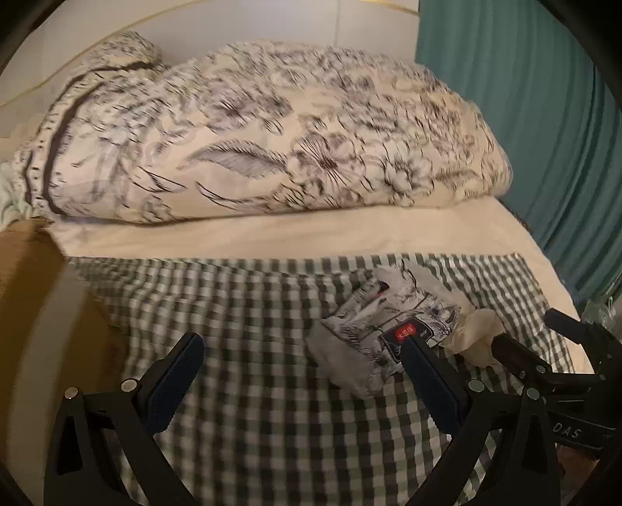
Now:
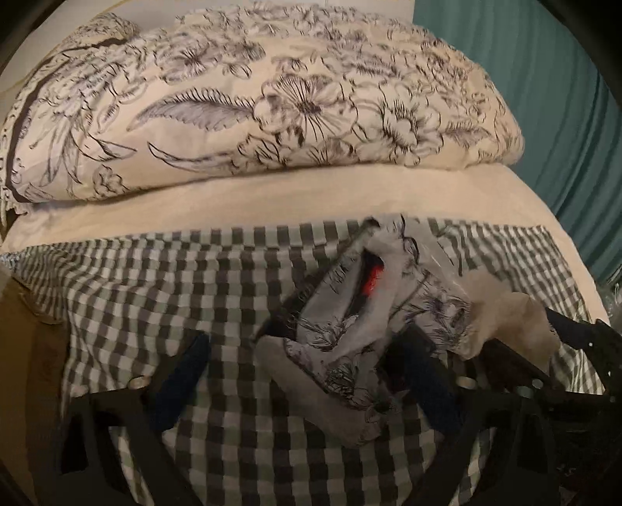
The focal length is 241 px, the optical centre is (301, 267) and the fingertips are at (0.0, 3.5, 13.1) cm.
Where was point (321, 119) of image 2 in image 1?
[337, 174]
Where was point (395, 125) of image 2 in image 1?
[394, 177]
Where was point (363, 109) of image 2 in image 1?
[369, 164]
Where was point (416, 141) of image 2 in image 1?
[411, 187]
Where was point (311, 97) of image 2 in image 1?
[329, 154]
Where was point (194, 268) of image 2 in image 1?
[244, 288]
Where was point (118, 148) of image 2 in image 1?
[169, 182]
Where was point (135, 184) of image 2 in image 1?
[181, 215]
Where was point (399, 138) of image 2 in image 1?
[397, 187]
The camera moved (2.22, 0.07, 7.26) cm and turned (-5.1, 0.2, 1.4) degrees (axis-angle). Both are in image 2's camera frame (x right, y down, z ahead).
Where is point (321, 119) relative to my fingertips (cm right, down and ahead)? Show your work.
Match in image 1: (337, 174)
Lens distortion: too large to triangulate
Depth ≈ 20.7 cm
Right of the camera ≈ 2.0 cm
Down from the camera ≈ -14.8 cm
Offset = (right, down, depth) − fingertips = (2.0, -14.8, 20.7) − (0.0, 3.5, 13.1) = (2.0, -18.3, 7.6) cm
If I closed now, would that point be between the fingertips? no
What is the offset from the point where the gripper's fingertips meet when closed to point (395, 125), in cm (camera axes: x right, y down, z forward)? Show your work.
Match in image 1: (394, 177)
Lens distortion: too large to triangulate
Depth ≈ 22.2 cm
Right of the camera ≈ 10.7 cm
Down from the camera ≈ -16.0 cm
Offset = (right, down, depth) − fingertips = (10.7, -16.0, 22.2) − (0.0, 3.5, 13.1) = (10.7, -19.5, 9.1) cm
If I closed now, would that point be between the fingertips? no
